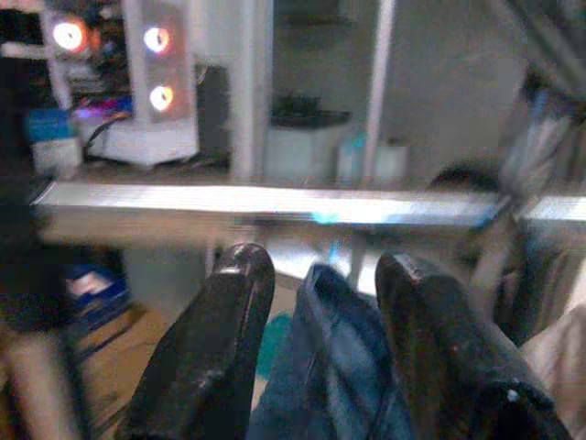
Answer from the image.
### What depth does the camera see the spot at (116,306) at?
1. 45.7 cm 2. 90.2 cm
2.

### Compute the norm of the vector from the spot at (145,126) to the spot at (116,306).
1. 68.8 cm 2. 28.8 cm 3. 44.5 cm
3.

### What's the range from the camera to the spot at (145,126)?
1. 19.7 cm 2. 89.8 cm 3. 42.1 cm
2.

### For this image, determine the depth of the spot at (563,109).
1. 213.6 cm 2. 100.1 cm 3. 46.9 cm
2.

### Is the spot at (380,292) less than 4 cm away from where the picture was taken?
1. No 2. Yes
1.

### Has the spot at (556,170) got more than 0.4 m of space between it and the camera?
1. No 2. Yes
2.

